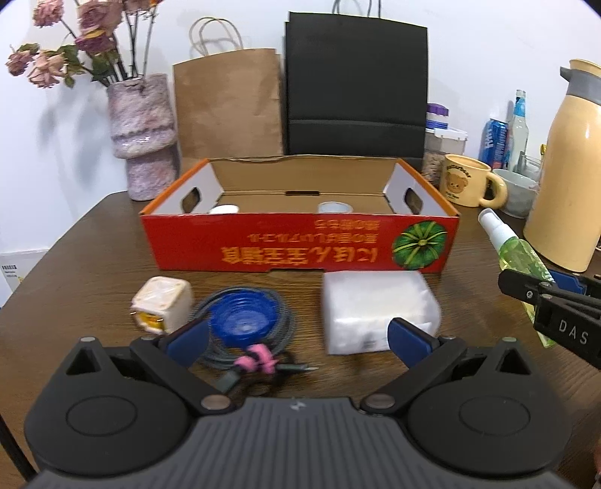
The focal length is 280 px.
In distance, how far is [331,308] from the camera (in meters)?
0.192

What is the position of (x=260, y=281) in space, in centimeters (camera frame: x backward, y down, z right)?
(-28.2, 3.0, -3.9)

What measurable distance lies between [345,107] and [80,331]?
496mm

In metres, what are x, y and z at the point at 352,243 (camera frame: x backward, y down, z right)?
(-0.266, -0.007, 0.051)

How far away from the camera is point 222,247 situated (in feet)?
0.899

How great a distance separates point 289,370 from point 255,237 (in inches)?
5.22

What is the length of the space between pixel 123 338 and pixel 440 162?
589 mm

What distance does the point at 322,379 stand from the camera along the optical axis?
185 mm

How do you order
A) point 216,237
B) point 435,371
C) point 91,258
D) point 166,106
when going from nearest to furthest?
point 435,371 → point 216,237 → point 91,258 → point 166,106

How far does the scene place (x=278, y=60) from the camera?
1.429 feet

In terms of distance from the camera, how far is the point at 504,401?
0.157ft

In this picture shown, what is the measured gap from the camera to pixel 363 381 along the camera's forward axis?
18.1 cm

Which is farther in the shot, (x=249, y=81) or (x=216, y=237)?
(x=249, y=81)

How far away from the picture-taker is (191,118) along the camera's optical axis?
1.544 ft

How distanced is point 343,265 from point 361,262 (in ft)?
0.059

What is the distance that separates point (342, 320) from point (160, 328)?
0.147 m

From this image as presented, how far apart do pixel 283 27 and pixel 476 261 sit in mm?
541

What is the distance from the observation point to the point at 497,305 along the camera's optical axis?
0.236 meters

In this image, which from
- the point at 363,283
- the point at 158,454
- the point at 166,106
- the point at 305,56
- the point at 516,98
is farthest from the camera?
the point at 516,98

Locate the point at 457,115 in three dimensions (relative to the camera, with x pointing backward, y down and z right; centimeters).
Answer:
(-54.4, -33.0, 38.5)

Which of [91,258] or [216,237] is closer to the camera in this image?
[216,237]

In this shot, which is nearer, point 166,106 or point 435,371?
point 435,371

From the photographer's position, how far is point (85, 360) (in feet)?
0.231
